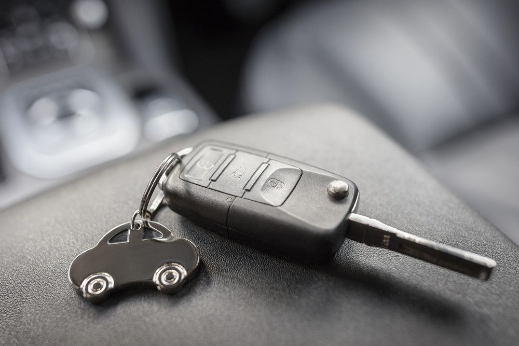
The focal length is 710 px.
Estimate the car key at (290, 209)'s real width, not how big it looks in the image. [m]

0.033 m

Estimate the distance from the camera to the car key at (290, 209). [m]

0.254 m

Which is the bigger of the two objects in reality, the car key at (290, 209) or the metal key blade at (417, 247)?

the car key

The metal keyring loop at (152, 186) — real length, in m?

0.034 m

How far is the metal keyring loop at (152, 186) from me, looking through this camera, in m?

0.275 m

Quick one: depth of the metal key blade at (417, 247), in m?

0.245 m

